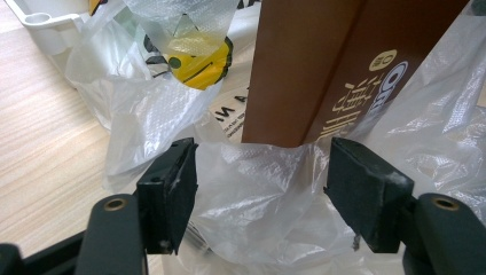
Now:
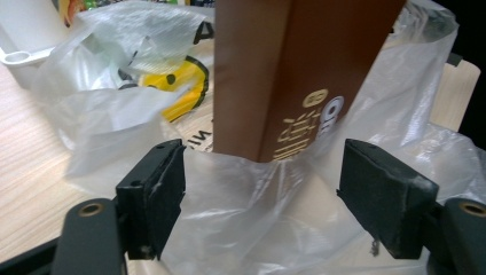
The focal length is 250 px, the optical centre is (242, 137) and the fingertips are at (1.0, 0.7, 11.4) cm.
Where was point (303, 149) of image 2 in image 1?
[352, 123]
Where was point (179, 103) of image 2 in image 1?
[201, 78]
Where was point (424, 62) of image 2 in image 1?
[477, 41]
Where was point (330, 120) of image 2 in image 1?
[388, 91]
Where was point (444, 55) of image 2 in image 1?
out of view
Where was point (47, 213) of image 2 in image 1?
[69, 184]
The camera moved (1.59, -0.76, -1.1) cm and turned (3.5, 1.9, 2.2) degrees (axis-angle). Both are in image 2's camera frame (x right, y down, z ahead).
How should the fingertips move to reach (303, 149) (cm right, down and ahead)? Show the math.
Same point in image 1: (352, 123)
Lens distortion: small
With the camera's turn undone = (352, 123) rotated by (-3.5, -1.9, -2.2) degrees = (342, 134)
Disparity in x = 342 − 303 = 39 px
Pixels from centre = 342 − 242 = 100 px
Depth = (focal length × move right − pixels from centre × move ahead) / disparity = (250 × 1.59 − 100 × (-1.1)) / 39 = (397.5 − (-110)) / 39 = 507.5 / 39 = 13.0 cm
Right of the camera = (x − centre x) × depth / focal length = (303 − 242) × 13.0 / 250 = 3.2 cm
Down from the camera = (y − centre y) × depth / focal length = (149 − 137) × 13.0 / 250 = 0.6 cm
From the fingertips = (right, down, depth) − fingertips = (3.2, 0.6, 13.0) − (1.0, 0.7, 11.4) = (2.2, -0.1, 1.6) cm
Between the fingers? no
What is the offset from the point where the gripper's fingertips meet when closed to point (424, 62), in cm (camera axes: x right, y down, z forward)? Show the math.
Same point in image 1: (477, 41)
Lens distortion: small
With the camera's turn undone = (477, 41) rotated by (-3.5, -1.9, -2.2) degrees = (454, 52)
Disparity in x = 454 − 424 = 30 px
Pixels from centre = 454 − 242 = 212 px
Depth = (focal length × move right − pixels from centre × move ahead) / disparity = (250 × 1.59 − 212 × (-1.1)) / 30 = (397.5 − (-233.2)) / 30 = 630.7 / 30 = 21.0 cm
Right of the camera ≈ 15.5 cm
Down from the camera ≈ -6.4 cm
From the fingertips = (right, down, depth) − fingertips = (15.5, -6.4, 21.0) − (1.0, 0.7, 11.4) = (14.5, -7.1, 9.6) cm
Between the fingers? no
